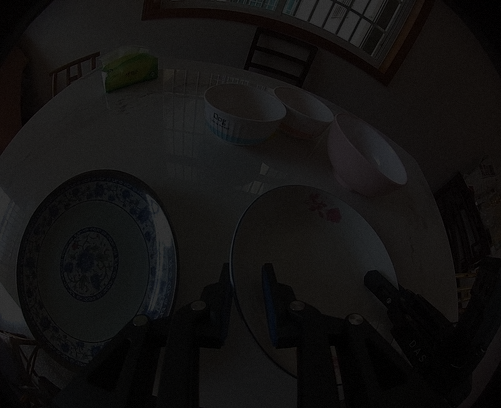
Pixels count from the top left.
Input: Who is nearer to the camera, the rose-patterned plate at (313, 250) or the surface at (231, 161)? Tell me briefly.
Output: The rose-patterned plate at (313, 250) sits closer.
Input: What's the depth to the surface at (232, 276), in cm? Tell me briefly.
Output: About 10.2 cm.
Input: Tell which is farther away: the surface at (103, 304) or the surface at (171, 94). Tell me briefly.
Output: The surface at (171, 94) sits farther back.
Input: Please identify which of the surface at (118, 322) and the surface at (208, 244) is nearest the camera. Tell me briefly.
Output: The surface at (118, 322) is closest.
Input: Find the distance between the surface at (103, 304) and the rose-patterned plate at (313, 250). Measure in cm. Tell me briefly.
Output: Estimated: 19.8 cm.
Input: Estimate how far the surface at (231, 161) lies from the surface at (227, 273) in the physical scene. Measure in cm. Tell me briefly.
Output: 17.2 cm or so.
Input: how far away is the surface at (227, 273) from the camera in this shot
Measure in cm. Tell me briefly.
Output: 10.5 cm or so.
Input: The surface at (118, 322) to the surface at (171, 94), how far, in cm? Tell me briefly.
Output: Roughly 38.4 cm.
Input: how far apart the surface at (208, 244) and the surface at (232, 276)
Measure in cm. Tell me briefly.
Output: Somewhere around 8.5 cm.
